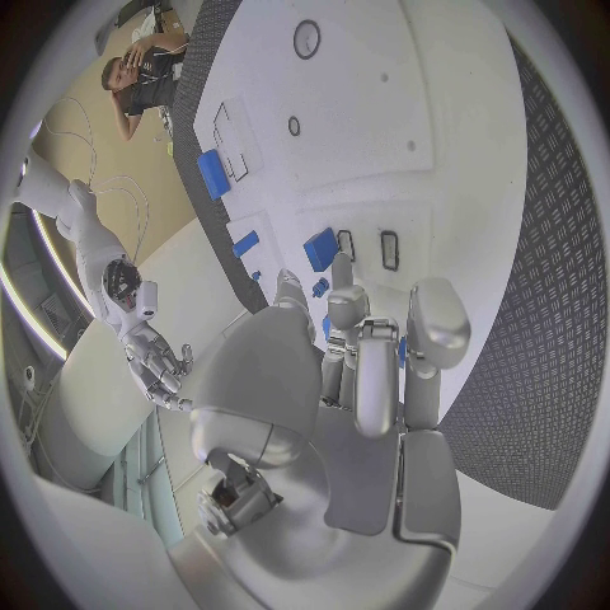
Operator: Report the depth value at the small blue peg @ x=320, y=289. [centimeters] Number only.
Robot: 18.4
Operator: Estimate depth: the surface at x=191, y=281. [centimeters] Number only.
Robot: 121.0
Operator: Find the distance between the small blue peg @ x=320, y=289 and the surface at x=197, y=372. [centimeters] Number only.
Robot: 144.0
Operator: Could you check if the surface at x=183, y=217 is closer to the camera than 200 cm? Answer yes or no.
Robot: yes
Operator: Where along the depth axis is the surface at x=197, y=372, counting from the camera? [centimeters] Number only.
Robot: 120.8
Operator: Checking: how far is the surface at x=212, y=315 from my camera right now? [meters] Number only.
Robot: 1.395
